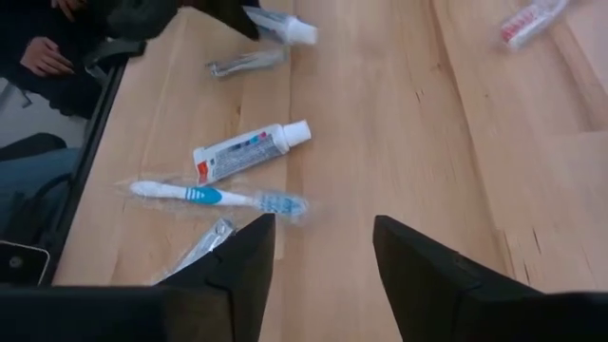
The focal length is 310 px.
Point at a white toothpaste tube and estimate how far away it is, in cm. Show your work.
Pixel: (222, 160)
Opposite edges: (197, 168), (309, 132)
Size in the image = sqrt((309 - 197)**2 + (168 - 132)**2) = 118 px
True size ~ 9.9 cm
Depth = focal length * true size / size in the image = 310 * 9.9 / 118 = 26.0 cm
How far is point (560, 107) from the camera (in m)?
0.22
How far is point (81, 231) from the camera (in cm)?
26.2
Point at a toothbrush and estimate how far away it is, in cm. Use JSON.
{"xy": [279, 203], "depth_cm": 21.5}
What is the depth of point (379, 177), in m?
0.23
